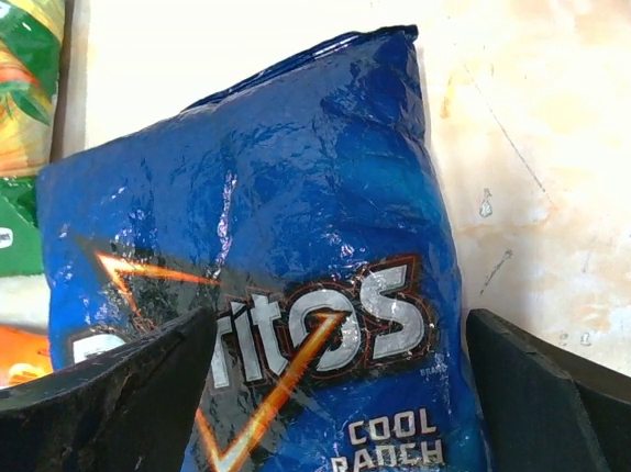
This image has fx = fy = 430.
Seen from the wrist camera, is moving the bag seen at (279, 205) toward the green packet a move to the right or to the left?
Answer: left
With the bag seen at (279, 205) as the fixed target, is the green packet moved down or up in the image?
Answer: down
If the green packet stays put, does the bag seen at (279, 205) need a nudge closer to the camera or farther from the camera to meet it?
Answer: farther
